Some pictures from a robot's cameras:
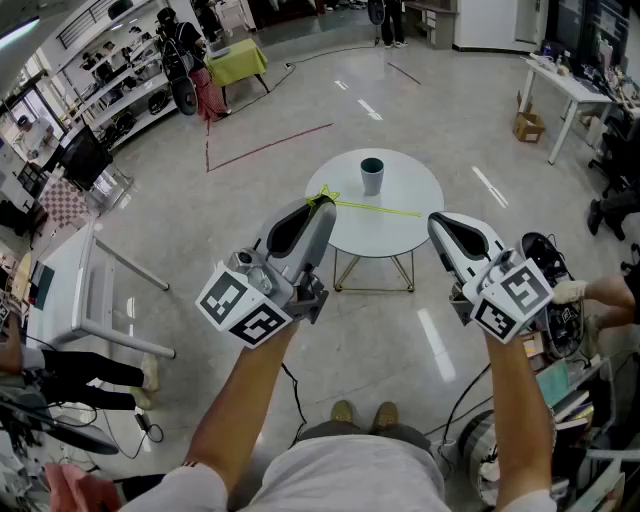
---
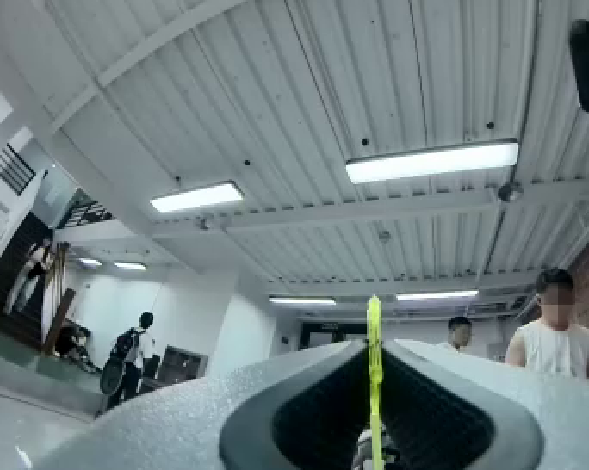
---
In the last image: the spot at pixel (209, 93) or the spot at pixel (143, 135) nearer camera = spot at pixel (209, 93)
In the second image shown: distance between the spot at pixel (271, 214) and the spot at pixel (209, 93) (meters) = 1.51
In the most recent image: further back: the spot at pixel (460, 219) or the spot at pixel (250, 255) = spot at pixel (250, 255)
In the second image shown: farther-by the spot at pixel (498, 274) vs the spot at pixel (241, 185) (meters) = 0.49
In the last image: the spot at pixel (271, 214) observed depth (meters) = 3.16
